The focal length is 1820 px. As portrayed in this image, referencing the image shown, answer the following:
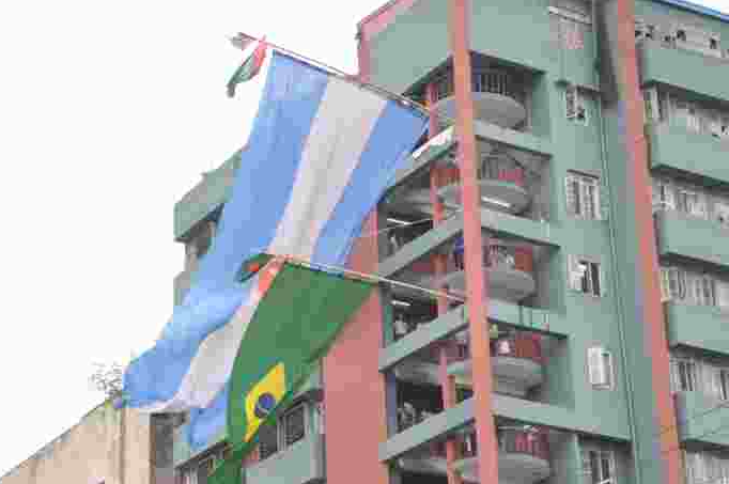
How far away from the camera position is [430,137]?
60.2 metres

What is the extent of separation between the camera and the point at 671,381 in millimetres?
56910

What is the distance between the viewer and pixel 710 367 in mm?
58444

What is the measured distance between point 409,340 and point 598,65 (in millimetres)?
11589

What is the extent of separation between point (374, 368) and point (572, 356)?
659 centimetres

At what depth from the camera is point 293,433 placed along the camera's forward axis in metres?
64.0

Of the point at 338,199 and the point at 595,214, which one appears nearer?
the point at 338,199

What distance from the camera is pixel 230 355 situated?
50562 millimetres

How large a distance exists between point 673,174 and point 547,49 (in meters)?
5.86

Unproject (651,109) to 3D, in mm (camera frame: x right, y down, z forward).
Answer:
(9506, -4390, 60980)

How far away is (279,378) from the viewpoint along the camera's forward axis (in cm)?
5092

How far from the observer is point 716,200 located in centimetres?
6170

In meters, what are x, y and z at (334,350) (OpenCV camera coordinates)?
(-1.02, 3.66, 61.20)

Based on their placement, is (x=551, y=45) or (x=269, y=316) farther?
(x=551, y=45)

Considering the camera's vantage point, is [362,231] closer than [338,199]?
No

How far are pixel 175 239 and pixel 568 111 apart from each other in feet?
66.0

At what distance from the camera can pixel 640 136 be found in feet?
197

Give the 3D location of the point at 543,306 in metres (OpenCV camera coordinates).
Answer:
(5.70, 2.05, 58.37)

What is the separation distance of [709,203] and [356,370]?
514 inches

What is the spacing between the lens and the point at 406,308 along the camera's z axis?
6214 centimetres

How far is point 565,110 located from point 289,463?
15193 mm
